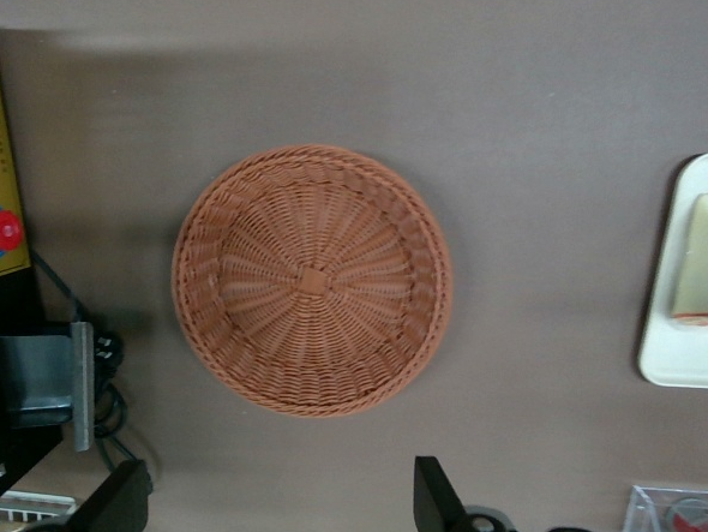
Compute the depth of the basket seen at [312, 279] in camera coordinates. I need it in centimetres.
52.1cm.
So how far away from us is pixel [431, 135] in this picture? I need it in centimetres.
50.0cm.
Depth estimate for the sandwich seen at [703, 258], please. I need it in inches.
19.7in.
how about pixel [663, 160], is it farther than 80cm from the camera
No.
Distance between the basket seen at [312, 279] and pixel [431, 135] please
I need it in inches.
7.9in.
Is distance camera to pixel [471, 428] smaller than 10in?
No.
